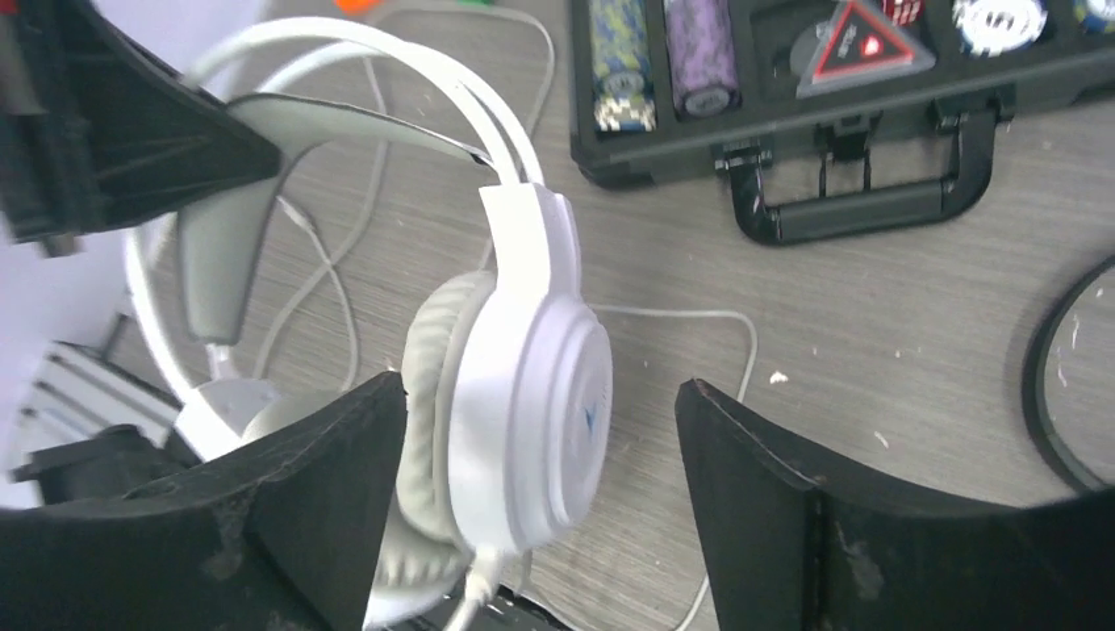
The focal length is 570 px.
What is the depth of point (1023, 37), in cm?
30.0
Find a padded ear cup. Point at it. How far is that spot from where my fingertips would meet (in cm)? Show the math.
Where the fingertips would meet: at (538, 391), depth ≈ 14.9 cm
Padded ear cup: at (447, 314), depth ≈ 18.4 cm
Ahead = object depth − fingertip depth = 18.4 − 14.9 = 3.5 cm
Right of the fingertips ≈ -3.0 cm
Down from the fingertips ≈ -2.1 cm
Straight-line distance = √(ahead² + right² + down²) = √(3.5² + (-3.0)² + (-2.1)²) = 5.1 cm
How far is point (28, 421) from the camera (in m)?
0.58
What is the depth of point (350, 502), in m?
0.11
